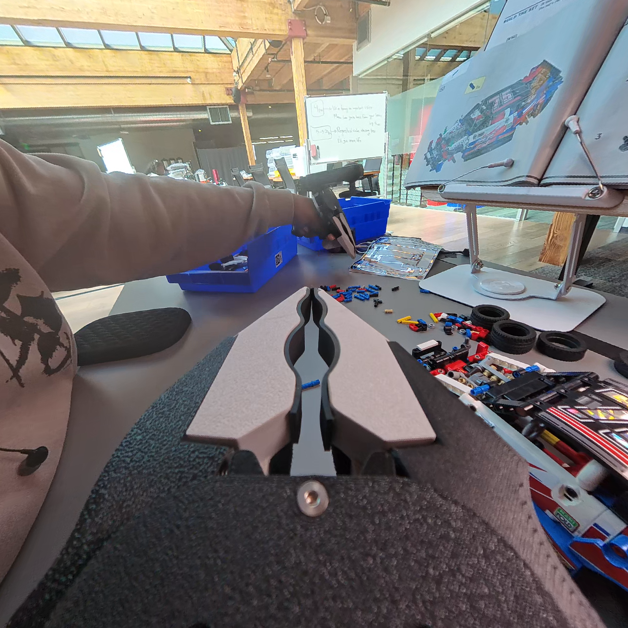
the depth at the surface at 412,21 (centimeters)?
That's 397 centimeters.
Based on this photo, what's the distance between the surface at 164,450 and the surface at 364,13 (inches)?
It's about 281 inches.
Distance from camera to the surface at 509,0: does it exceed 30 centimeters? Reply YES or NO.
YES.
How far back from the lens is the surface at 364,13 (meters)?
I'd say 4.68 meters.
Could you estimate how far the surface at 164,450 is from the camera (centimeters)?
6 centimeters from the camera.
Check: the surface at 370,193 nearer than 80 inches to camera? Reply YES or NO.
NO.
